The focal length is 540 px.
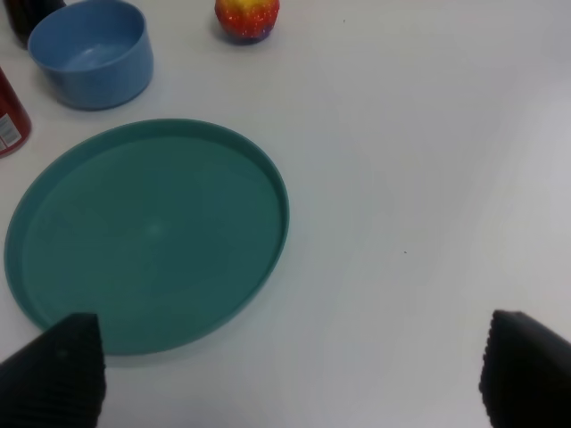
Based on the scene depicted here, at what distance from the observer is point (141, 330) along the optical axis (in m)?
0.390

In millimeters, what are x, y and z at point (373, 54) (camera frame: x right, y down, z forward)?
(95, -171, 568)

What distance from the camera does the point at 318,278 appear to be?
0.411m

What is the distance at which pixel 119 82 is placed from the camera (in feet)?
1.684

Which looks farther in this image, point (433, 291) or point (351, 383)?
point (433, 291)

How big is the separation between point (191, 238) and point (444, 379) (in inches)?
8.57

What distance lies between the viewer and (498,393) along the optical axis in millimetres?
107

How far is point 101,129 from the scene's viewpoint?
0.519 m

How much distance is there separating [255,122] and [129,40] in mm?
173

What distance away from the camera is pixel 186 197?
46.2 centimetres

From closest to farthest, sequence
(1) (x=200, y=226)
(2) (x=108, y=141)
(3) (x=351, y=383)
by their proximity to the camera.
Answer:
(3) (x=351, y=383)
(1) (x=200, y=226)
(2) (x=108, y=141)

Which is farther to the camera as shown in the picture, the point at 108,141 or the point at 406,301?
the point at 108,141

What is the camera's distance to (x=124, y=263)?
1.399 ft

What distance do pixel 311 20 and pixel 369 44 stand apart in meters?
0.077

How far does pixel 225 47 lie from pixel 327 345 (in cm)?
35.7

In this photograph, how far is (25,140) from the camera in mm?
509

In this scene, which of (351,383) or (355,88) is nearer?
(351,383)

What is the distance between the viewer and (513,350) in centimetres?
10.2

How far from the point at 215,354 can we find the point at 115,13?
1.232 ft

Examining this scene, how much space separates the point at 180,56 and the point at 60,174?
0.193 meters

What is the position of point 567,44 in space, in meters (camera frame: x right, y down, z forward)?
(0.295, -0.180, 0.563)

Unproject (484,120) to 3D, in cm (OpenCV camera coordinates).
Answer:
(18.7, -9.0, 50.3)

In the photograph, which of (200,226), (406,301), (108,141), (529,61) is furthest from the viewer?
(529,61)
